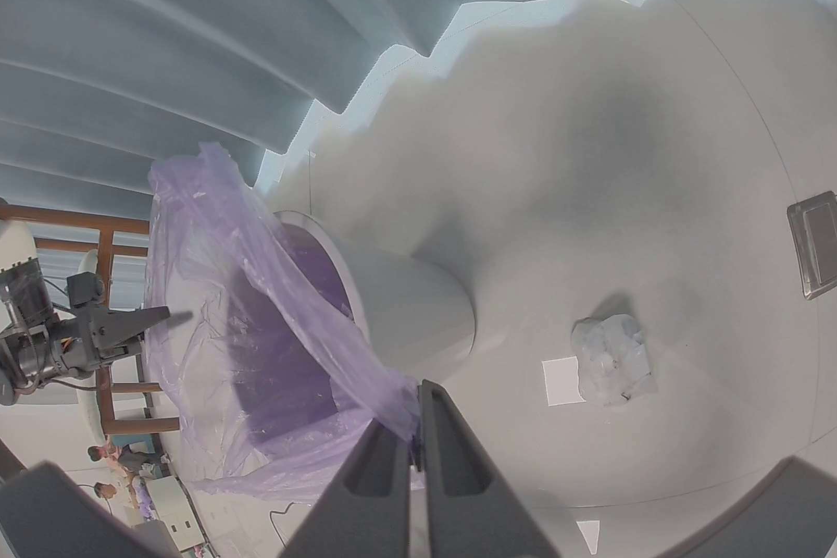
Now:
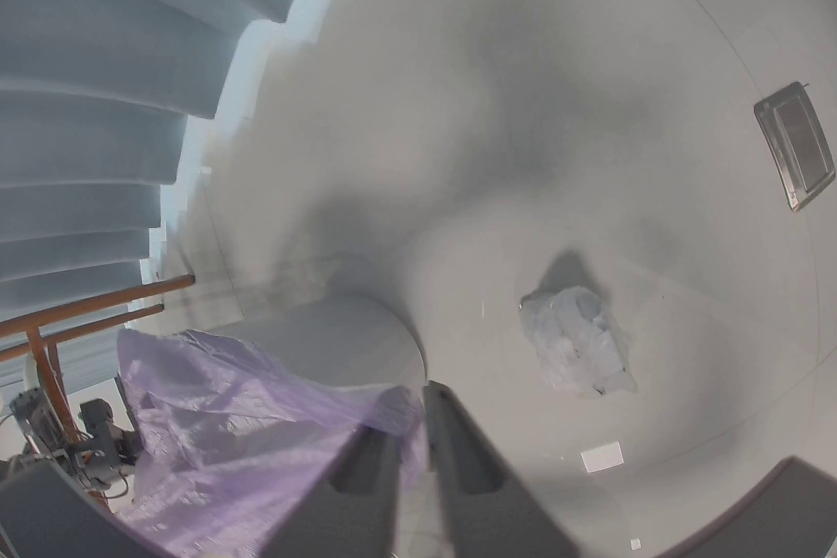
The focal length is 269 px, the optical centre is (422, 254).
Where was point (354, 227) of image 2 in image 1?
[448, 235]
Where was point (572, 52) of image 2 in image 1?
[650, 140]
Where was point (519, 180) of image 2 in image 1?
[592, 228]
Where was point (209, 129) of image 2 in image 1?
[327, 121]
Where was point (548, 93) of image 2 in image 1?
[626, 167]
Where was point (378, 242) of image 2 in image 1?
[467, 251]
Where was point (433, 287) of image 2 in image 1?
[504, 298]
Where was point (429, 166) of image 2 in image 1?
[524, 201]
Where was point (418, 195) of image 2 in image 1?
[510, 222]
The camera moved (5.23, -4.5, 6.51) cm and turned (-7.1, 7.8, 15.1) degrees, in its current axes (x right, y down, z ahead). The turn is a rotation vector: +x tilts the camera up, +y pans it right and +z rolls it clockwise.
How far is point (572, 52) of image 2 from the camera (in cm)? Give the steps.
In image 1: (650, 140)
Lens distortion: too large to triangulate
Depth ~ 19.4 cm
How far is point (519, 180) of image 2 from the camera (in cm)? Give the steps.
In image 1: (592, 228)
Lens distortion: too large to triangulate
Depth ~ 23.7 cm
